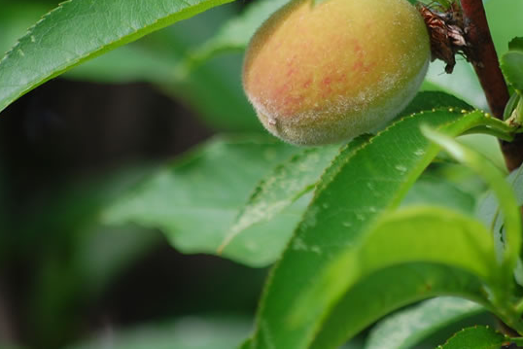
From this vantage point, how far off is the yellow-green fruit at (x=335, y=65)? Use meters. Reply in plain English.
Roughly 0.306 m.
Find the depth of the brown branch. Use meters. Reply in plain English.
Somewhere near 0.320 m.
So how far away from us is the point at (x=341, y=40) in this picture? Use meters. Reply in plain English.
It's about 0.306 m away.
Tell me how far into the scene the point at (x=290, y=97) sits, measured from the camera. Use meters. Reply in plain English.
Its depth is about 0.308 m.
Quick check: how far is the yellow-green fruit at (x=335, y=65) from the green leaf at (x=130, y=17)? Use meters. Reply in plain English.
Around 0.044 m.
